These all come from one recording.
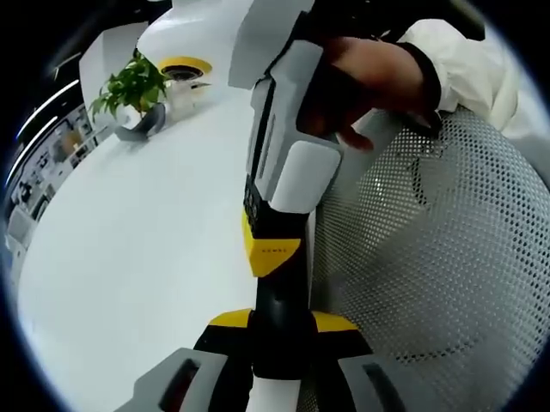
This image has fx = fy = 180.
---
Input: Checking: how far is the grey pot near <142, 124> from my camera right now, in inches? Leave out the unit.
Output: 14.9
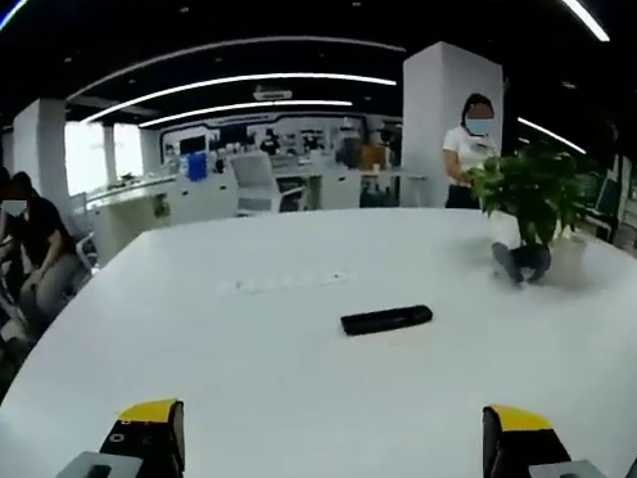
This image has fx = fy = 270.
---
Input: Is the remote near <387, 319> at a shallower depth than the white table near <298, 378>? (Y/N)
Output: N
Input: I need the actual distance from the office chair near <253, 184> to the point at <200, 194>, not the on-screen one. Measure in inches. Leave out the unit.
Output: 25.4
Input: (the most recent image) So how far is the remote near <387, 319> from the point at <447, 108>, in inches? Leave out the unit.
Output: 111.2
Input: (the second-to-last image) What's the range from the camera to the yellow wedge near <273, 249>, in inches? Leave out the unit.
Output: 3.8
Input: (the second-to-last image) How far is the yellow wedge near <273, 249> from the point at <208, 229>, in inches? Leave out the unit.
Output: 4.2
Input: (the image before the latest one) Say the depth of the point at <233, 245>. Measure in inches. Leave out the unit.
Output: 6.4
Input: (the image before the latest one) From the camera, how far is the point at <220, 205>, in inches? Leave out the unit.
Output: 7.7
